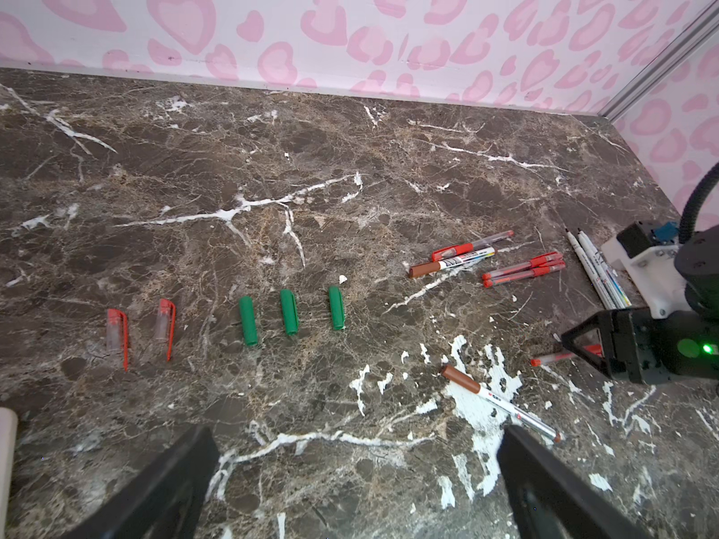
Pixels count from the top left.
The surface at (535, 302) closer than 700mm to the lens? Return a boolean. true
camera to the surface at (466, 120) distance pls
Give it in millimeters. 543mm
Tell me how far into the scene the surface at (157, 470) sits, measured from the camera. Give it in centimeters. 7.3cm
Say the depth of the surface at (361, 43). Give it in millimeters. 452mm
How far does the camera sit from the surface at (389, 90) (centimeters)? 52.4cm
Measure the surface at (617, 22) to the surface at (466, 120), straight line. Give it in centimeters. 31.5cm
